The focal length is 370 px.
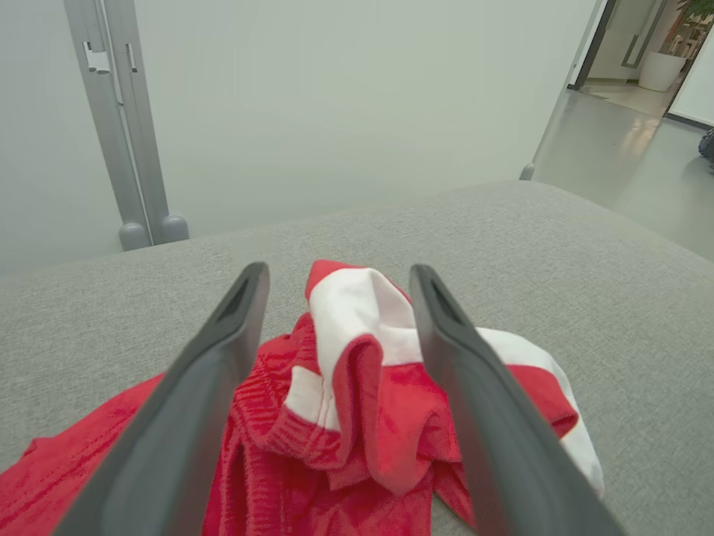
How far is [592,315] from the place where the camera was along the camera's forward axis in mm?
325

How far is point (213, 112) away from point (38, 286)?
37.3cm

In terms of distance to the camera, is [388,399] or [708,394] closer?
[388,399]

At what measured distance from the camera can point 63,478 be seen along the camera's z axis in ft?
0.468

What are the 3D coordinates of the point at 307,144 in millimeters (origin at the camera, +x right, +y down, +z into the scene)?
(-90, -226, 653)

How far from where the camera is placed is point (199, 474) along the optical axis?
0.063m

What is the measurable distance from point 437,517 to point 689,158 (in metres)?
3.184

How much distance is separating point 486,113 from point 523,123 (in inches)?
5.76

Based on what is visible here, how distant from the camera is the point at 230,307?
0.087 m

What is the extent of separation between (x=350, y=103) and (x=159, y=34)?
32.3 centimetres

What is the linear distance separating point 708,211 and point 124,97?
2381 millimetres

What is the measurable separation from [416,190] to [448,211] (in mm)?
419

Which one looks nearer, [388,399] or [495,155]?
[388,399]

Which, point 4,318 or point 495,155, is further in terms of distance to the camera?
point 495,155

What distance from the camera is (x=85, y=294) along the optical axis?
0.264 metres

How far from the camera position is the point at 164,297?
26.9cm

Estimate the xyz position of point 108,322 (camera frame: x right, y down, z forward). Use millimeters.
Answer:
(-175, 39, 242)

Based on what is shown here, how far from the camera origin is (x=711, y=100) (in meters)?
2.967

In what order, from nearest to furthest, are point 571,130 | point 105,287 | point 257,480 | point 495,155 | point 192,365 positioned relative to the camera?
point 192,365 → point 257,480 → point 105,287 → point 495,155 → point 571,130

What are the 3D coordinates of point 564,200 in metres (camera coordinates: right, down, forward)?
(0.302, -0.099, 0.551)

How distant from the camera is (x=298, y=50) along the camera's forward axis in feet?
1.807

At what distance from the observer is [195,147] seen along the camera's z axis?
0.552m

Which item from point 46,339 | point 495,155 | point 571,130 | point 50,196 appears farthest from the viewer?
point 571,130
